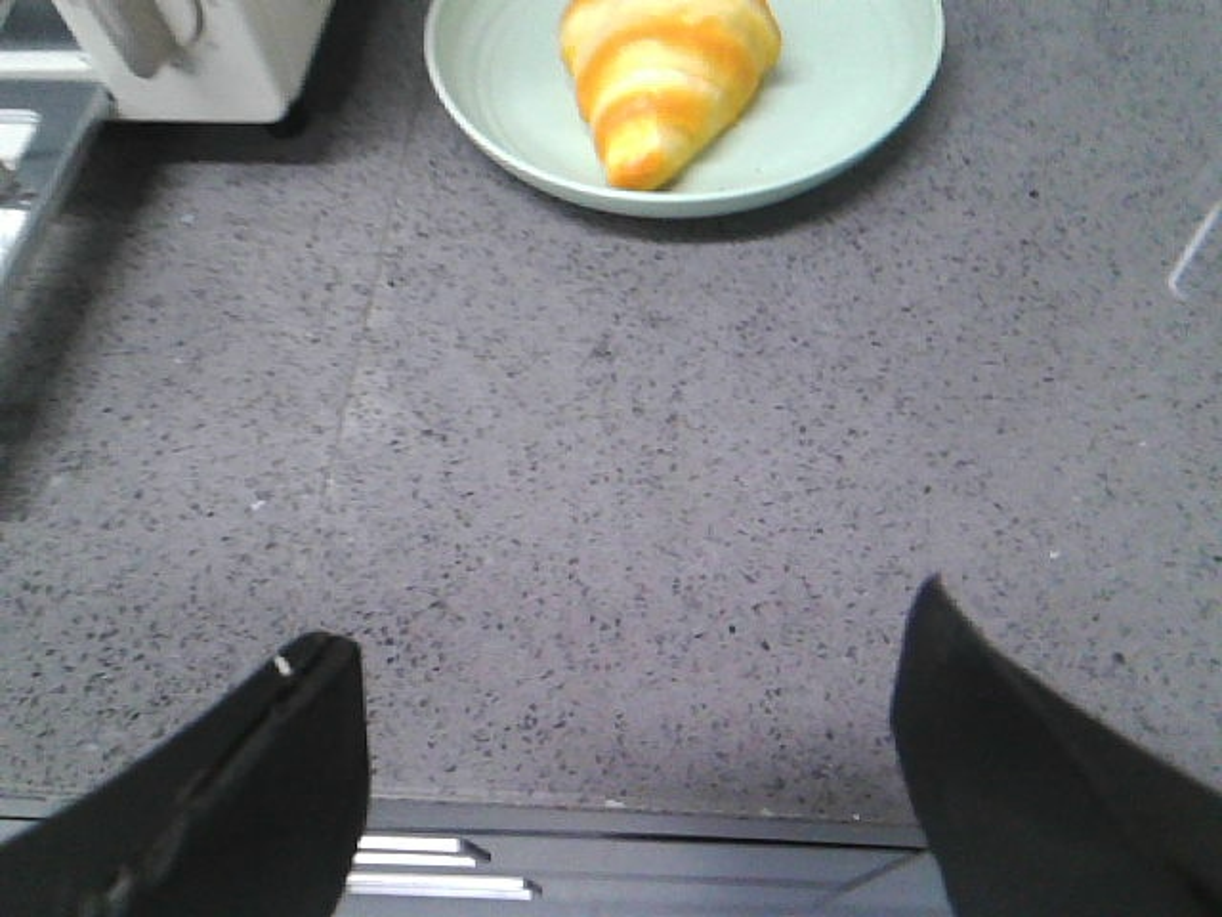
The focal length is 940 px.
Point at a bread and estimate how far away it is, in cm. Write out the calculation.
Pixel: (669, 71)
Edge pixels: (577, 95), (753, 95)
Apparent span = 753 - 577 = 176 px
Real span: about 6.6 cm
Distance from the camera = focal length * real span / apparent span = 940 * 6.6 / 176 = 35.2 cm
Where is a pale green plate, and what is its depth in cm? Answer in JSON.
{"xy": [860, 58], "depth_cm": 37.4}
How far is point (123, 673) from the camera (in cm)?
27.2
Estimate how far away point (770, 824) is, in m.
0.24
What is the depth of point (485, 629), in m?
0.27
